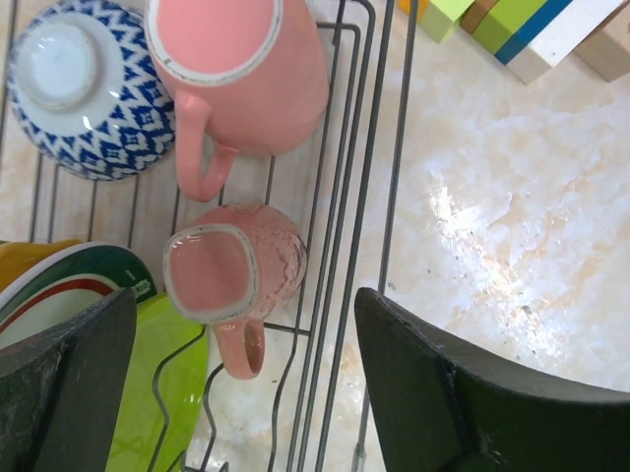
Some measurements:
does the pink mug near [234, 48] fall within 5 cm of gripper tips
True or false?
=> false
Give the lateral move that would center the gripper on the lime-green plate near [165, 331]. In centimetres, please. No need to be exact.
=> 5 cm to the left
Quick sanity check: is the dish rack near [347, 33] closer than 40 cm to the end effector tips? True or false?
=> true
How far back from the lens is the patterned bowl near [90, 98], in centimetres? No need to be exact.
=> about 23 cm
